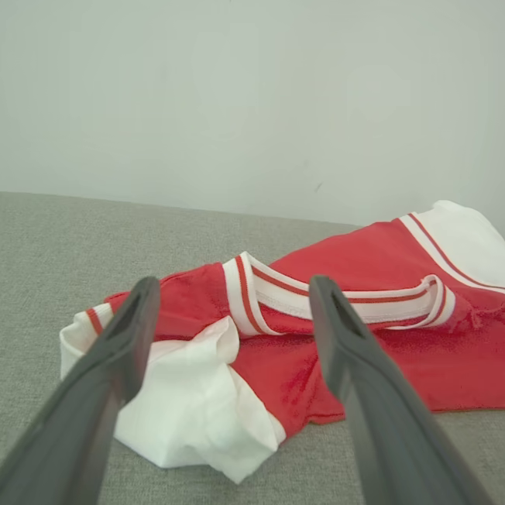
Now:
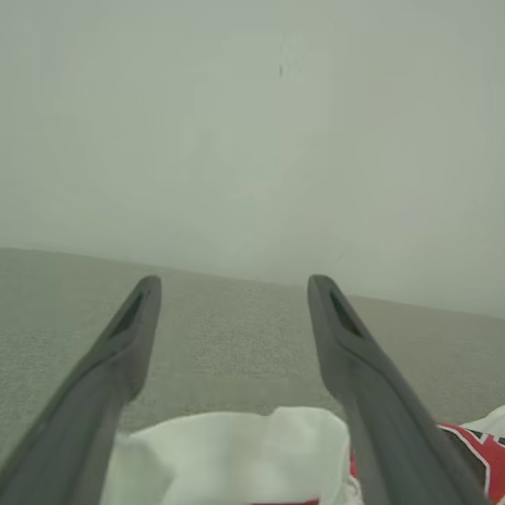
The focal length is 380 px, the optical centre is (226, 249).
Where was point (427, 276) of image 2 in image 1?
[401, 205]
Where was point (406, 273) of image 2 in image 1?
[379, 202]
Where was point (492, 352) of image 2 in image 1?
hidden
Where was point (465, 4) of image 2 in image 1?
out of view
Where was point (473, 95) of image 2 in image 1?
[433, 10]
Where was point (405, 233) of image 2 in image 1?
[374, 161]
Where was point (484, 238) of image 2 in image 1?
[457, 162]
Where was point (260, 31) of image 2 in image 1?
out of view
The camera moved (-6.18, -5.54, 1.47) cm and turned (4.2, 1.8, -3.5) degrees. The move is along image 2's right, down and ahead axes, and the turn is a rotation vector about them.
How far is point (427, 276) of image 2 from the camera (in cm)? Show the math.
Match in image 1: (401, 205)
Lens distortion: small
With the camera's turn undone = (401, 205) rotated by (-4.2, -1.8, 3.5) degrees = (387, 244)
Disparity in x = 387 - 427 = -40 px
Pixels from centre = 387 - 226 = 161 px
Depth = (focal length * move right - pixels from centre * move ahead) / disparity = (380 * (-6.18) - 161 * 1.47) / (-40) = (-2348.4 - 236.67) / (-40) = -2585.07 / (-40) = 64.6 cm
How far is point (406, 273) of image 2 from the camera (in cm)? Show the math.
Match in image 1: (379, 202)
Lens distortion: small
With the camera's turn undone = (379, 202) rotated by (-4.2, -1.8, 3.5) degrees = (366, 239)
Disparity in x = 366 - 406 = -40 px
Pixels from centre = 366 - 226 = 140 px
Depth = (focal length * move right - pixels from centre * move ahead) / disparity = (380 * (-6.18) - 140 * 1.47) / (-40) = (-2348.4 - 205.8) / (-40) = -2554.2 / (-40) = 63.9 cm
